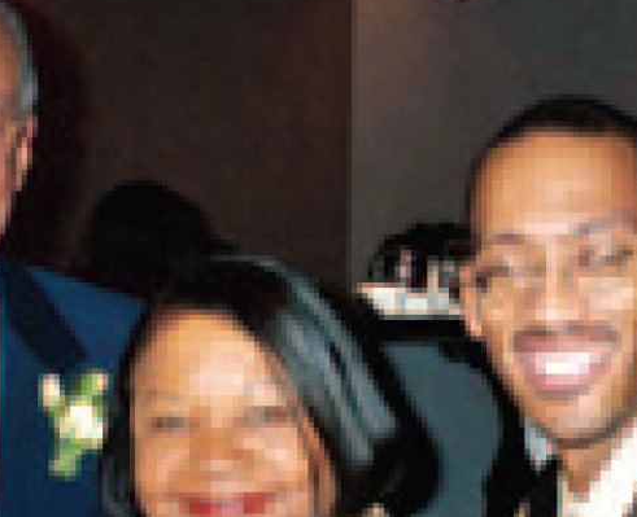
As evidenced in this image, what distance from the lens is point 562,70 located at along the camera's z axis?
35.6 feet

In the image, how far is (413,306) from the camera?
4802mm

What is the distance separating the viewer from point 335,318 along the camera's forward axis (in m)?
1.66

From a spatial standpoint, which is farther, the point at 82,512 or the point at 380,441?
the point at 82,512

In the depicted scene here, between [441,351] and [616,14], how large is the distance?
7153 mm

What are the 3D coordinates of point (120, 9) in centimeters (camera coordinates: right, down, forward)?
(-107, -134, 1146)

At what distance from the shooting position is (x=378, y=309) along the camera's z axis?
4.74 metres

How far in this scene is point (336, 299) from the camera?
1729 mm

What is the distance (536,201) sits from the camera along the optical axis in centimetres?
152

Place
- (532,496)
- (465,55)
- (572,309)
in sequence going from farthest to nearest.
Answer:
(465,55)
(532,496)
(572,309)

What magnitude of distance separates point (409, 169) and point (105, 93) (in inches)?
68.3

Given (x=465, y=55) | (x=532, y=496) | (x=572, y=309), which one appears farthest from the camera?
(x=465, y=55)

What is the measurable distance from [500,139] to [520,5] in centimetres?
943

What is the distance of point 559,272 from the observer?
152cm

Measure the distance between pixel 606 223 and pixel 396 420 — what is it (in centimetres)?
25

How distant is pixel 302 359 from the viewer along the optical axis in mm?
1628

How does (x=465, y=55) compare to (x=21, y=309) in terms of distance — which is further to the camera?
(x=465, y=55)

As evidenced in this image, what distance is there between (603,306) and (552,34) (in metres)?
9.46

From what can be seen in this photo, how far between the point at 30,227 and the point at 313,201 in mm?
8395

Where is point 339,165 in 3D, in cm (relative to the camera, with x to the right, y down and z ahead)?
(11, -49, 1114)

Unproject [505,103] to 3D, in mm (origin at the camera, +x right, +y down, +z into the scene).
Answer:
(948, -790, 10910)

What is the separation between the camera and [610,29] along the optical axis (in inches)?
425

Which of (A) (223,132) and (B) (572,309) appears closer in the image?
(B) (572,309)
